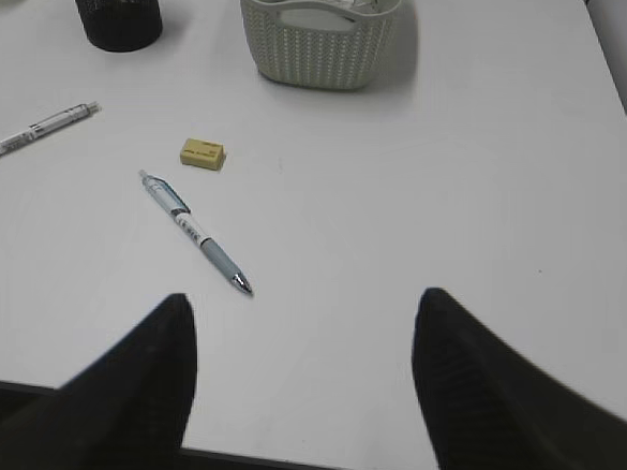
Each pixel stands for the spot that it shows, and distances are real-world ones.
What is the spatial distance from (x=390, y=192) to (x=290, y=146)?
0.321 ft

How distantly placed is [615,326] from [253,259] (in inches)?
10.31

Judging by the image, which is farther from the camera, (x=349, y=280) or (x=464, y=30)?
(x=464, y=30)

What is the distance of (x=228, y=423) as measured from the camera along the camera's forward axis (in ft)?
1.060

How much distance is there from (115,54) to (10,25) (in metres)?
0.123

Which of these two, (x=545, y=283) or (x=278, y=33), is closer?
(x=545, y=283)

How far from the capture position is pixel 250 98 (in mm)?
496

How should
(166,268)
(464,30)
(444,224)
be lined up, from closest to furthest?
(166,268) < (444,224) < (464,30)

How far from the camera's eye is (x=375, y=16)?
0.435 m

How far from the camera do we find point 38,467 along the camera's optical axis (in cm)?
6.2

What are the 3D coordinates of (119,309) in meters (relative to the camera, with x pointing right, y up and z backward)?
(-0.133, -0.051, -0.363)

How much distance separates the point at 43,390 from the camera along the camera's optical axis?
0.332 meters

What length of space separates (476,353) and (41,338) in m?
0.334

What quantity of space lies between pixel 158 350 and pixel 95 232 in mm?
336

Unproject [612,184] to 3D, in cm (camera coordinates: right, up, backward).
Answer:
(25.6, 4.4, -45.4)

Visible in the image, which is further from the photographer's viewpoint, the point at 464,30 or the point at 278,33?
the point at 464,30

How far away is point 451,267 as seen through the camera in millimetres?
396

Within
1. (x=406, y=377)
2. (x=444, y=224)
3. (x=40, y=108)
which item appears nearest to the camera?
(x=406, y=377)

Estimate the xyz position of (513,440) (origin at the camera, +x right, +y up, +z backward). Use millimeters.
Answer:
(27, -27, -71)

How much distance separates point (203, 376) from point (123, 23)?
1.176 feet

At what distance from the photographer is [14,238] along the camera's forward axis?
393 mm

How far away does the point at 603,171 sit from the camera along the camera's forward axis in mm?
462

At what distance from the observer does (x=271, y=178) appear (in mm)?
439
